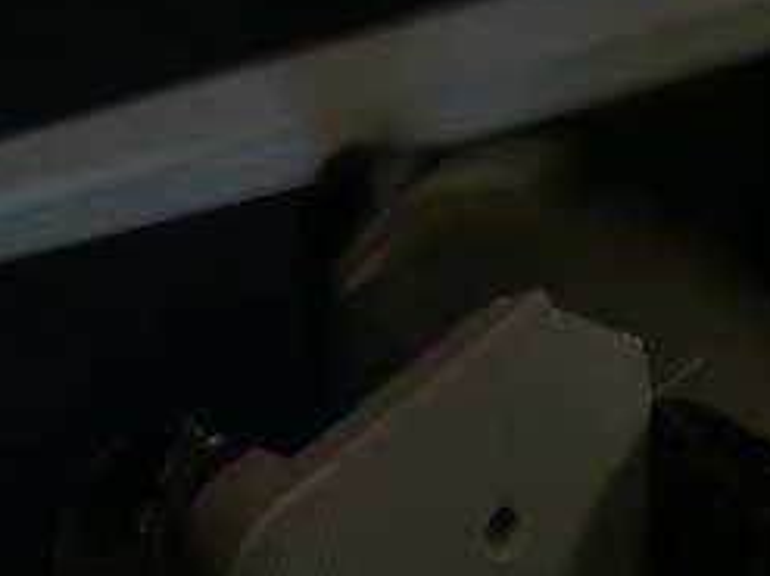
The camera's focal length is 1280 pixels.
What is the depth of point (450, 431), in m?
0.095
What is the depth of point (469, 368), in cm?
9.6
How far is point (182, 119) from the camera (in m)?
0.612
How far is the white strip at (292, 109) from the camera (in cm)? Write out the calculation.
Real size ≈ 5.6 cm
Opposite edges: (278, 60), (311, 174)
Size in the image = √((311 - 278)² + (174 - 60)²) = 119 px
Depth = focal length × real size / size in the image = 1280 × 5.6 / 119 = 60.2 cm
